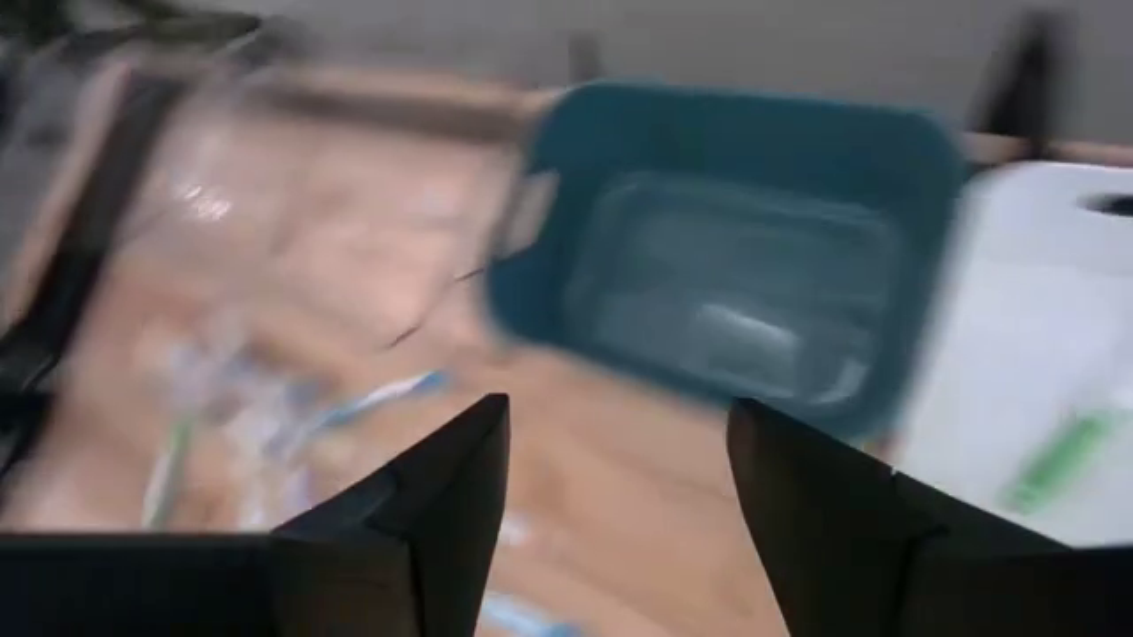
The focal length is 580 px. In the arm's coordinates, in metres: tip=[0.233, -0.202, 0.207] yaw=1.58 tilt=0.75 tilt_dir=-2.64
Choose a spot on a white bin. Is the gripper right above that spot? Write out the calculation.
White bin: pixel (1063, 459)
Spot straight below the gripper: (755, 464)
Error right in the picture ≈ 0.130 m
Error up in the picture ≈ 0.000 m
Picture right, in the arm's axes = (cos(yaw), sin(yaw)) = (cos(1.58), sin(1.58)) = (-0.009, 1.000)
Picture up, in the arm's axes = (-sin(yaw), cos(yaw)) = (-1.000, -0.009)
Move = error right × picture right + error up × picture up = 0.130 × (-0.009, 1.000) + 0.000 × (-1.000, -0.009) = (-0.001, 0.130) m
Target = tip + move = (0.233, -0.202) + (-0.001, 0.130) = (0.232, -0.072) m
Length of the move = √((-0.001)² + 0.130²) = 0.130 m
Lined up (within 0.02 m)? 0.130 ≥ 0.02, so no
